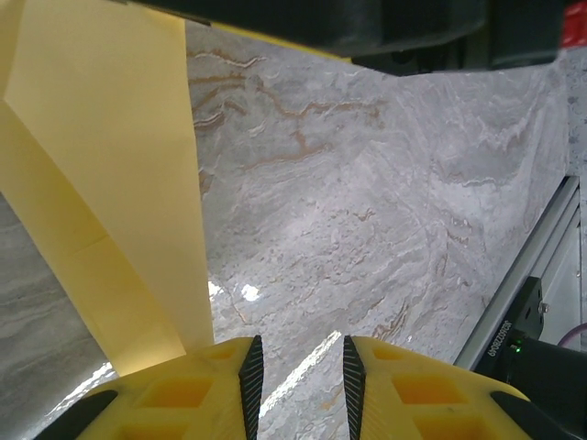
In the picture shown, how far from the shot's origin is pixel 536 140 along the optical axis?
346 millimetres

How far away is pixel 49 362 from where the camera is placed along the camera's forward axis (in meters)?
0.090

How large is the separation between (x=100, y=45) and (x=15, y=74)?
20 mm

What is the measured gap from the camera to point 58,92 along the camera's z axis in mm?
85

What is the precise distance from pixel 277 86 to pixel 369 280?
4.00 inches

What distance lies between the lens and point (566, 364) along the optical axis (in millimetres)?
272

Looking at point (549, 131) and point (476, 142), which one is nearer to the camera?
point (476, 142)

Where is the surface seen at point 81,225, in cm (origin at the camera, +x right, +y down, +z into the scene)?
(-5.5, 0.1, 9.1)

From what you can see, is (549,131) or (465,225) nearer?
(465,225)

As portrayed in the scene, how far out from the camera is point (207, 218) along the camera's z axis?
0.117m

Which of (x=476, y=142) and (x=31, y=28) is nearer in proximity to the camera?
(x=31, y=28)

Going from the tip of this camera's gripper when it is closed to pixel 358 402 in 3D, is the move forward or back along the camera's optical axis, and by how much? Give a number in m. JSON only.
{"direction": "back", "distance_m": 0.018}

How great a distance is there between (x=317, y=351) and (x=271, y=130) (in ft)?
0.315

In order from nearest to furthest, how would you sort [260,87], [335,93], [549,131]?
[260,87]
[335,93]
[549,131]

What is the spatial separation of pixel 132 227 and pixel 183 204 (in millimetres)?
16

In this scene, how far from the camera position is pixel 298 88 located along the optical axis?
0.138 metres

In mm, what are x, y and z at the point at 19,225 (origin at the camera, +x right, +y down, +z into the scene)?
(-66, 1, 84)

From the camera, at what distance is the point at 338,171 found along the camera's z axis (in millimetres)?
158

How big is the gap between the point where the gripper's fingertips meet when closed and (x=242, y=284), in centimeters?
4.3

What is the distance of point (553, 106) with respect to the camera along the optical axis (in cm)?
37.9

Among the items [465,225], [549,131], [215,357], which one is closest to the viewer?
[215,357]

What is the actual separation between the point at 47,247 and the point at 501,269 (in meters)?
0.326

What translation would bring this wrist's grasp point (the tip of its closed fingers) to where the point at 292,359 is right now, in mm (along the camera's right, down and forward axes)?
(-4, 22, 55)

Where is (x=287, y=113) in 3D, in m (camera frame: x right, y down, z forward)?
(-0.004, -0.041, 0.136)

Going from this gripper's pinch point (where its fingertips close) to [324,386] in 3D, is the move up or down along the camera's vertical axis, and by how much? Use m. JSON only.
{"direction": "down", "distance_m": 0.040}

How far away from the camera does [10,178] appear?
0.081 m

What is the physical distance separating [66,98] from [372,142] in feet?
0.414
